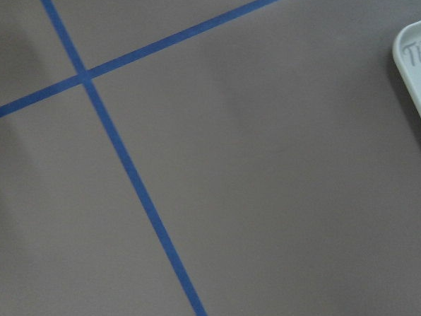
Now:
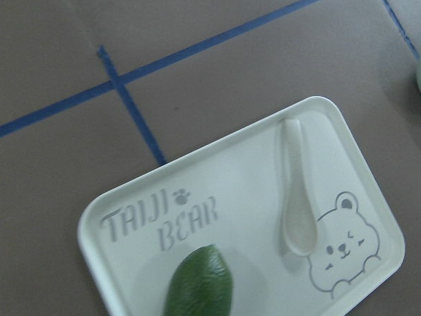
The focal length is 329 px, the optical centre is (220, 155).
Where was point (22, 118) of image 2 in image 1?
out of view
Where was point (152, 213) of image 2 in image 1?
out of view
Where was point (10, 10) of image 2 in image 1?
out of view
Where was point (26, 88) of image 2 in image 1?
out of view
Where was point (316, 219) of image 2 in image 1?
out of view
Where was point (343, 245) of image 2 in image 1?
out of view
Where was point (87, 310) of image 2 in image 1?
[394, 115]
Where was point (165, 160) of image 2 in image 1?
out of view
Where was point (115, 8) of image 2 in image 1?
out of view
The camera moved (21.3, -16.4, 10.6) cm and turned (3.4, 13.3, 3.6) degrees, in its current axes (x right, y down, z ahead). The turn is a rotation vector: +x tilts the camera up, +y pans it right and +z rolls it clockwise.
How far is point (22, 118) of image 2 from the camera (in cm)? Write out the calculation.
In image 1: out of view, so can't triangulate
Estimated depth ~ 29.6 cm
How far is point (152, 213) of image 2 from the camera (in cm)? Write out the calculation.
In image 1: out of view, so can't triangulate
Estimated depth ~ 31.4 cm
